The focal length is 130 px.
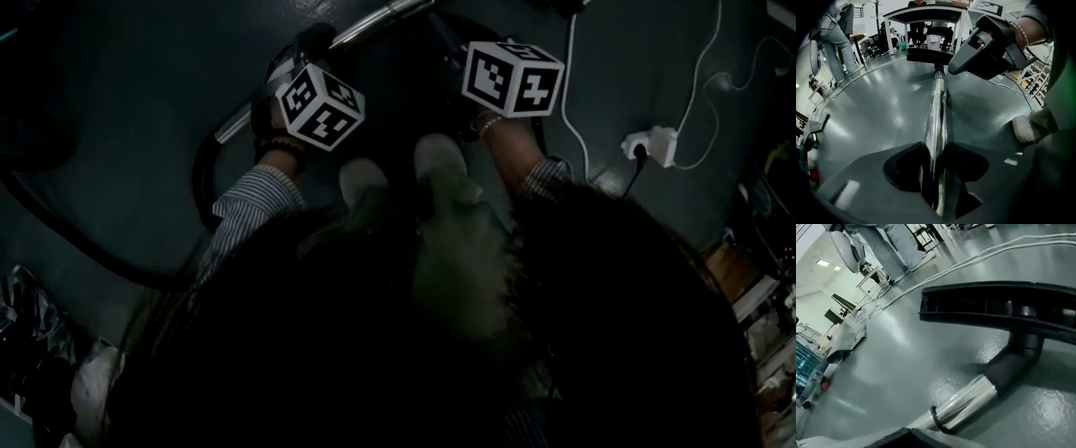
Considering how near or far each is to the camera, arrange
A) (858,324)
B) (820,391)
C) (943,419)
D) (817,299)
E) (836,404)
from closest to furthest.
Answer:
(943,419)
(836,404)
(820,391)
(858,324)
(817,299)

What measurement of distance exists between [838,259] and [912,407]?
26.459 ft

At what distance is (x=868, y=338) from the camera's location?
568 millimetres

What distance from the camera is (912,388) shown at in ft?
0.700

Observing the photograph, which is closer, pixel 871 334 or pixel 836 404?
pixel 836 404

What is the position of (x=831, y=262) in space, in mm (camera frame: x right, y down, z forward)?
(-4731, -3846, 4885)

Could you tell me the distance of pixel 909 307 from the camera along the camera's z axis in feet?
1.716

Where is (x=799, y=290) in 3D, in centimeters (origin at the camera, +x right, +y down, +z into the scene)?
(-553.1, -230.7, 374.8)

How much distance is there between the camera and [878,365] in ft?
1.112

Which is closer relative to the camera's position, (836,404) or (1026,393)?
(1026,393)

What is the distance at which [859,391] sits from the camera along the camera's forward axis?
296mm

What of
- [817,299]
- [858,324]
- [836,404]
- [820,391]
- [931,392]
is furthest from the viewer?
[817,299]

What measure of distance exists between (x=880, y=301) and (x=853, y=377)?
887mm

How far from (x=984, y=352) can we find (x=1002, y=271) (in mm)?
268

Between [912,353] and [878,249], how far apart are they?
52.97 inches

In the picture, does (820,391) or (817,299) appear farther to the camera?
(817,299)

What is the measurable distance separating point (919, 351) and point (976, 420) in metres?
0.185

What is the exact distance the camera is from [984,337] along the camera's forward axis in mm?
216

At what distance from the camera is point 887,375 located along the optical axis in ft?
0.931

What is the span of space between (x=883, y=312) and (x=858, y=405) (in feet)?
1.965

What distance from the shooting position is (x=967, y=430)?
12.4cm

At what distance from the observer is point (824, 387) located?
46.8cm

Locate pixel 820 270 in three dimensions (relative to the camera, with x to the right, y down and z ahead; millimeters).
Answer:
(-4931, -3261, 4333)
